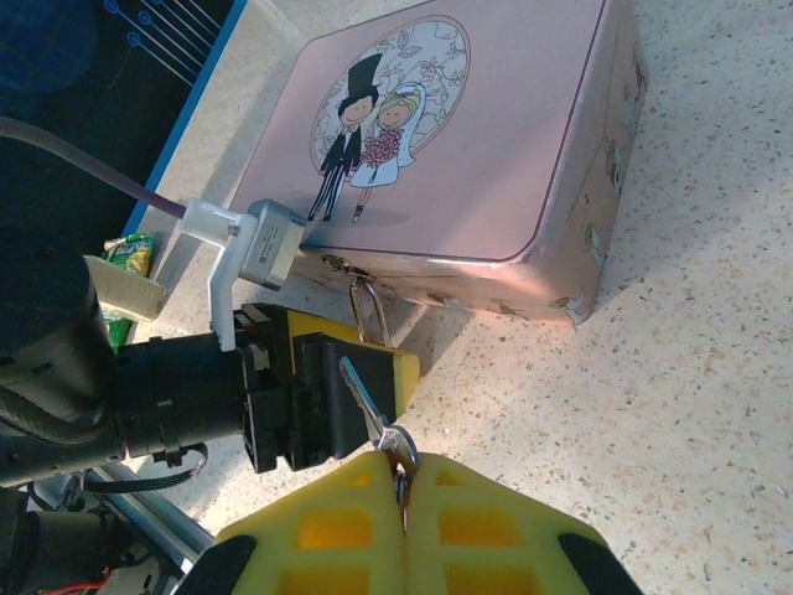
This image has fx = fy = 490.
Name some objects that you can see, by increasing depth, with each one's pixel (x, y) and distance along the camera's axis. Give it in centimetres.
pink metal box: [462, 154], 24.0 cm
green snack packet: [131, 253], 57.5 cm

